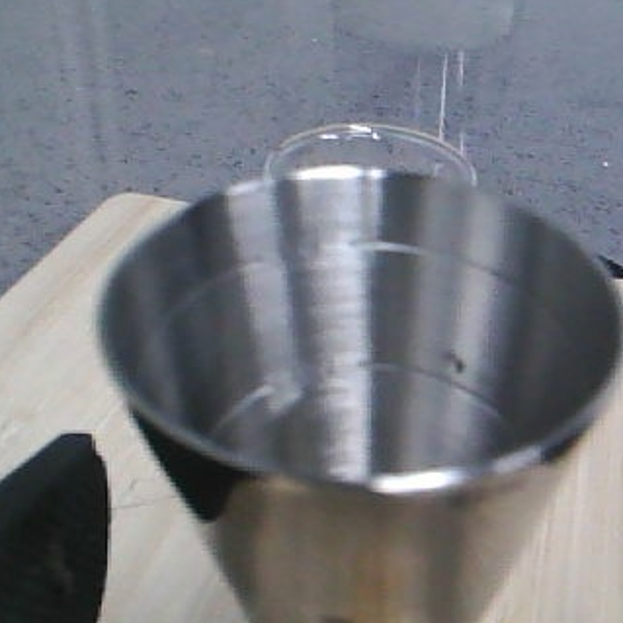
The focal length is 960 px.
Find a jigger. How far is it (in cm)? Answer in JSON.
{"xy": [362, 360], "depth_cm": 12.0}
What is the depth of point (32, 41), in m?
0.496
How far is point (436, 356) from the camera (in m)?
0.120
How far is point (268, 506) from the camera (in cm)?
7.9
